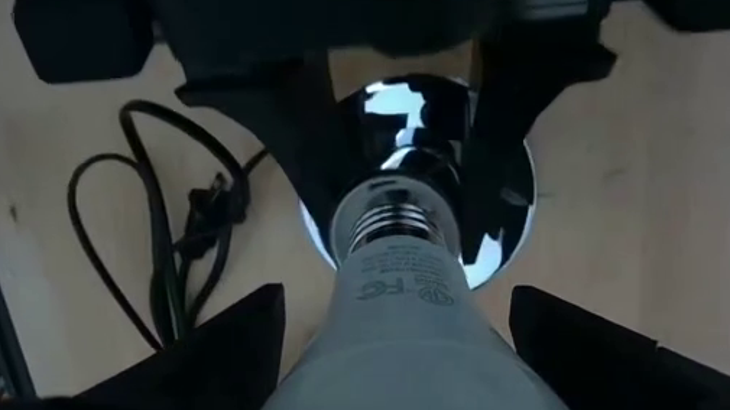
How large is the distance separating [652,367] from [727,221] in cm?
16.8

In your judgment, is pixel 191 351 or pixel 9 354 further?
pixel 9 354

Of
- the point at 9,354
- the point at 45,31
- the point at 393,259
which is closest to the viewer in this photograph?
the point at 393,259

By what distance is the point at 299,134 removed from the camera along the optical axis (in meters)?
0.141

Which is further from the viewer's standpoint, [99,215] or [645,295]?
[99,215]

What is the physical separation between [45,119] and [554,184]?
24.3cm

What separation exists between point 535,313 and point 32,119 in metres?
0.249

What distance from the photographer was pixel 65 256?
24.5cm

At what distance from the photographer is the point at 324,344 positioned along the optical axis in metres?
0.071

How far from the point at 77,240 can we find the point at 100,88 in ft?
0.268

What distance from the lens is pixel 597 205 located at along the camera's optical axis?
20.1 centimetres

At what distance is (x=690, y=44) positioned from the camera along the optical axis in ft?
0.598

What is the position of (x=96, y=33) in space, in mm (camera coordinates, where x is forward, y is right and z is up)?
(115, -67, 43)

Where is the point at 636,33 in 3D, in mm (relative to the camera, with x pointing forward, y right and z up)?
(184, 105, 66)

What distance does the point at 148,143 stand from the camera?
0.732ft

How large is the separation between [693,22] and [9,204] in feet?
0.972

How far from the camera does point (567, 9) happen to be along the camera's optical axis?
0.347ft

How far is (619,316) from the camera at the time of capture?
210 mm

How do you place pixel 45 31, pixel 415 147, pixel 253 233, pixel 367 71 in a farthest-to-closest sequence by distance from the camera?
pixel 253 233, pixel 367 71, pixel 415 147, pixel 45 31

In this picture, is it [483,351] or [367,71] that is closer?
[483,351]

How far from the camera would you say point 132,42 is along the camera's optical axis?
0.115 metres

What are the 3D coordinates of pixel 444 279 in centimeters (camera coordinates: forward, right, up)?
(8.7, 1.5, -1.4)

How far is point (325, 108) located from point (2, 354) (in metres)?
0.261
